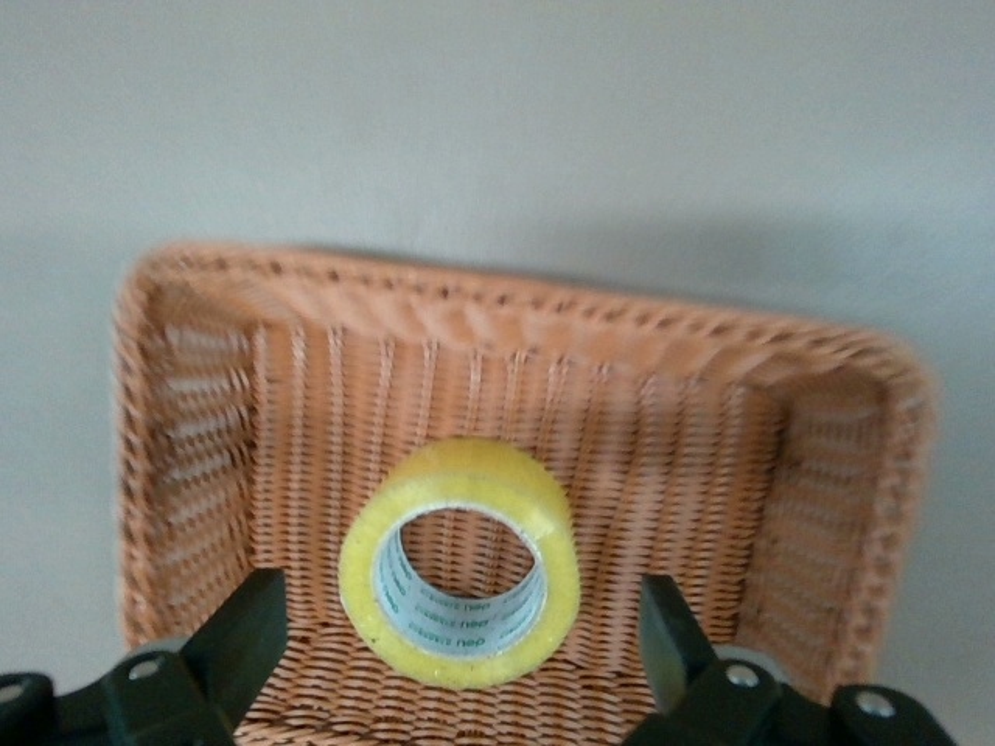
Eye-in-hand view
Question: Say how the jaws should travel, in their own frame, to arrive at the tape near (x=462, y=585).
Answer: 1.3 centimeters to the left, 7.3 centimeters down, 17.8 centimeters forward

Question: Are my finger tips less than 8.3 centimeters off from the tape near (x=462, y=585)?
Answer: no

